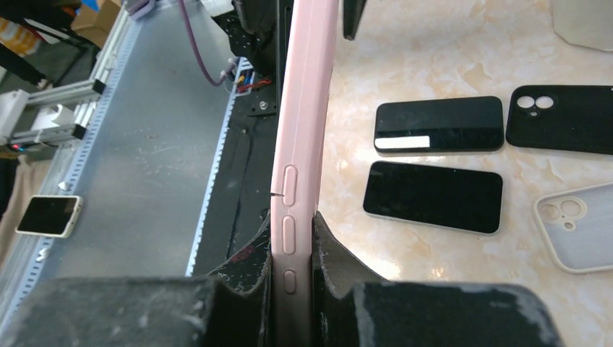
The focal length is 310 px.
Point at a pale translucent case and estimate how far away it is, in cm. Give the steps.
Pixel: (578, 225)
Opposite edges: (572, 191), (582, 272)
Apparent span = √((582 − 572)² + (272 − 191)²) = 82 px
Real span ≈ 7.8 cm
Depth = focal length × real span ÷ apparent span = 310 × 7.8 ÷ 82 = 29.5 cm
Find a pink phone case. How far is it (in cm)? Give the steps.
Pixel: (302, 138)
Opposite edges: (273, 170), (321, 174)
Apparent span = √((321 − 273)² + (174 − 170)²) = 48 px
Real span ≈ 1.4 cm
Depth = focal length × real span ÷ apparent span = 310 × 1.4 ÷ 48 = 9.0 cm
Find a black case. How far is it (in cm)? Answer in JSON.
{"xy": [560, 119], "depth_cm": 33.6}
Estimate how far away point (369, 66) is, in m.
0.468
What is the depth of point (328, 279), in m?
0.073
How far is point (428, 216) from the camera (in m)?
0.349
